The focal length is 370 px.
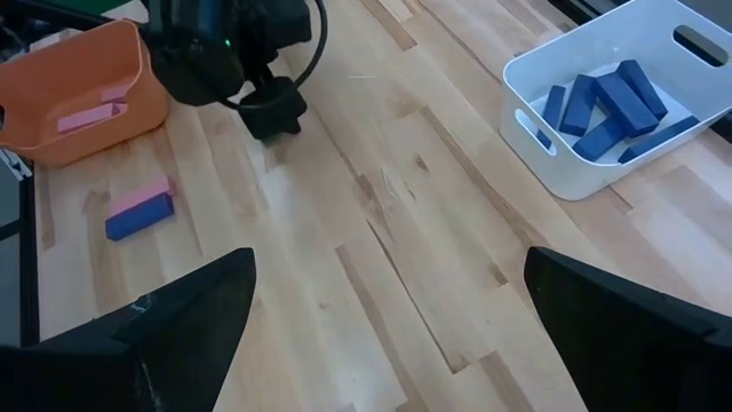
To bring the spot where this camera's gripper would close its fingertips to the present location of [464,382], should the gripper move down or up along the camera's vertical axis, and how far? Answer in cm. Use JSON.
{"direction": "down", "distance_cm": 13.3}

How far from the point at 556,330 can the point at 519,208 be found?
0.302m

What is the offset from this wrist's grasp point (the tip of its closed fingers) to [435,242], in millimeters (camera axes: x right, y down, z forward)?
(61, 20, 263)

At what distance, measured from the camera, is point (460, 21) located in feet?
1.660

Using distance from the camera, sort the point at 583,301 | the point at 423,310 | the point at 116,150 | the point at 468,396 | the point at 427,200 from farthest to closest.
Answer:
the point at 116,150 → the point at 427,200 → the point at 423,310 → the point at 468,396 → the point at 583,301

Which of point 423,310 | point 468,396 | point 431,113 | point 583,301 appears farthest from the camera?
point 431,113

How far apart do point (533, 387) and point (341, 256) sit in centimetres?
20.4

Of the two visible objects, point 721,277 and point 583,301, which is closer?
point 583,301

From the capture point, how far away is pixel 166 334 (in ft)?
0.213

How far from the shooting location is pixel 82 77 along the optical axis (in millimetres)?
522

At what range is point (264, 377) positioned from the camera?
33.9 cm

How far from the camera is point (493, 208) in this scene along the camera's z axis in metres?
0.379

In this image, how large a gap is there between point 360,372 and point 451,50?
15.71 inches

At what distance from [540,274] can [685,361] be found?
4.0cm

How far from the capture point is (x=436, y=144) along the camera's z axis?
1.389ft

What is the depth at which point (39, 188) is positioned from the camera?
19.02 inches

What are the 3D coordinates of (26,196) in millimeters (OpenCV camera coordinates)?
(-440, -9, 480)

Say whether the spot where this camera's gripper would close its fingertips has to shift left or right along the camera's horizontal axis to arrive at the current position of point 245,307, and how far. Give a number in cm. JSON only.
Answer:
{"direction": "left", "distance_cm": 4.2}

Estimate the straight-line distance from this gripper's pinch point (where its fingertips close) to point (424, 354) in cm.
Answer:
25.1

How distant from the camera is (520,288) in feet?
1.117

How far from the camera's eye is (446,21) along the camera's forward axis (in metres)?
0.510

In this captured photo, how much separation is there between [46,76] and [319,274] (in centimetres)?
48.0

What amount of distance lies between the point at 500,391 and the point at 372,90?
357 millimetres

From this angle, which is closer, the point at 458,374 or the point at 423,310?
the point at 458,374

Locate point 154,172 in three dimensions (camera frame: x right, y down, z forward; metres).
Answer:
(-0.263, -0.039, 0.466)

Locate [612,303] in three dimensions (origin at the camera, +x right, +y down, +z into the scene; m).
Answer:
(0.051, 0.021, 0.076)
